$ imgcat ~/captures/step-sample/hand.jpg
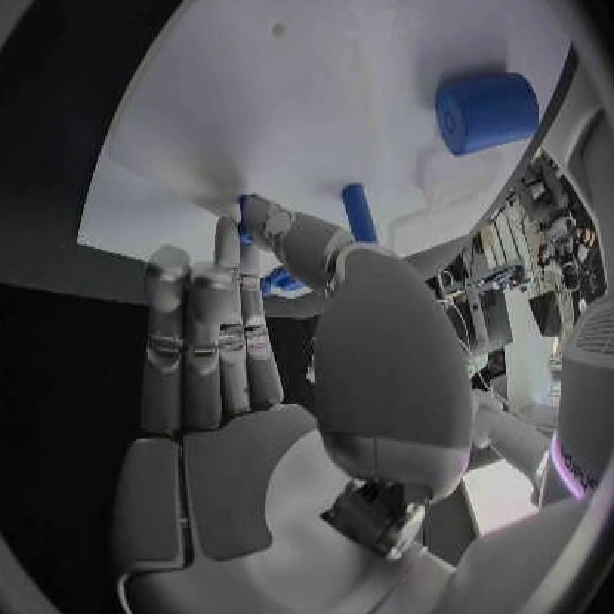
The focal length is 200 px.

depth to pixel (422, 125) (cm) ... 9.5
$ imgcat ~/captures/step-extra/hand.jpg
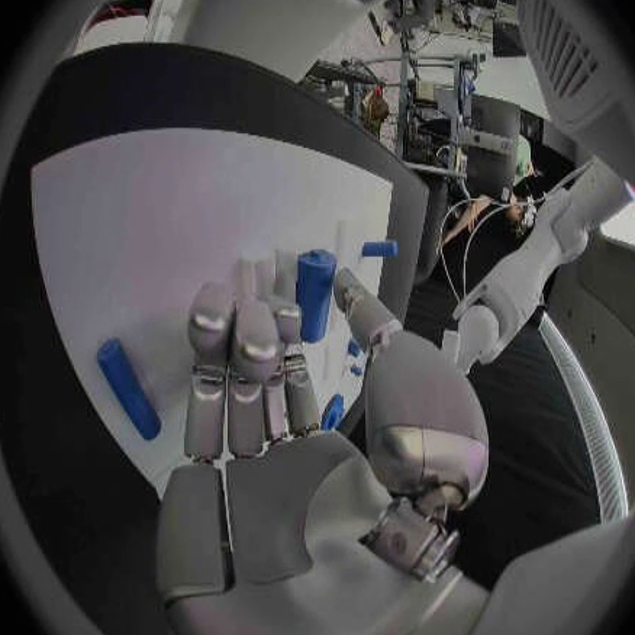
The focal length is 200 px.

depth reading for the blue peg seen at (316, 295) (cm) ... 14.9
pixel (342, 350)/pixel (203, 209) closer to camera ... pixel (203, 209)
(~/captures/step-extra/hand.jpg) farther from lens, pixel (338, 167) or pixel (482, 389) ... pixel (482, 389)
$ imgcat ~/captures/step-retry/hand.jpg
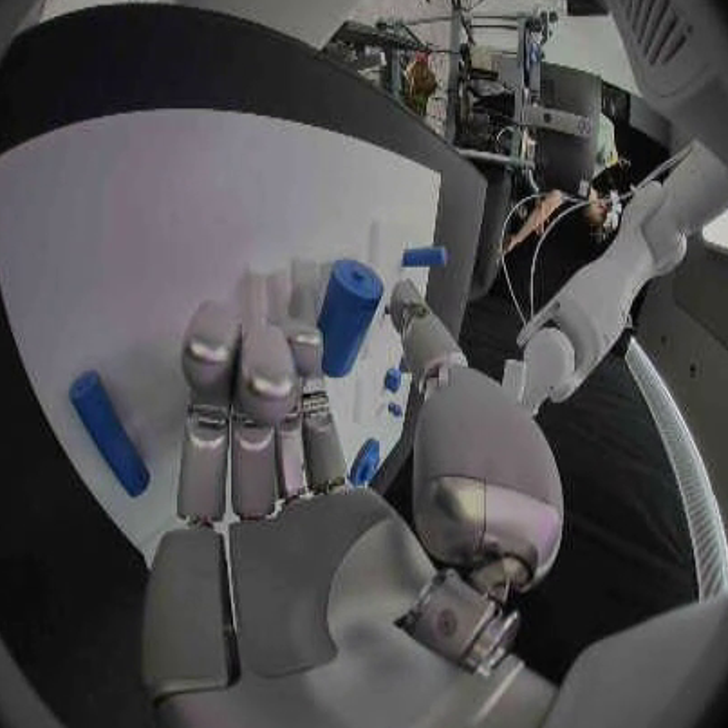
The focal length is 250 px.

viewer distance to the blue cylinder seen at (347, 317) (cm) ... 14.8
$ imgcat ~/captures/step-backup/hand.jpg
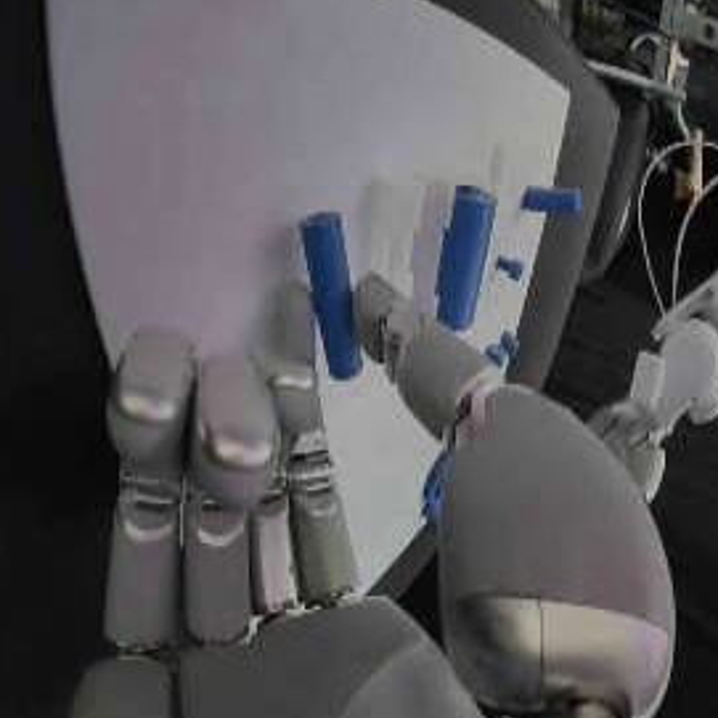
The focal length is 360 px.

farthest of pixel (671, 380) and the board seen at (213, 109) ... pixel (671, 380)
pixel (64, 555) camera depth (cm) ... 10.1
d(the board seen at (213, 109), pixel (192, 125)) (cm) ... 0.8
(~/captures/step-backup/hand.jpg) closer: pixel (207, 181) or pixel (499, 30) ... pixel (207, 181)
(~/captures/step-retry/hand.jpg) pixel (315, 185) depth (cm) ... 13.1
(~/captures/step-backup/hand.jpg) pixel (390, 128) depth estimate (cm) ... 14.3
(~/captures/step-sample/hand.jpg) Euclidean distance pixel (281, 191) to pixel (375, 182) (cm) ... 7.7
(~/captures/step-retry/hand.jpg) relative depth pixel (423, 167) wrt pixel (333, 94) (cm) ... 11.3
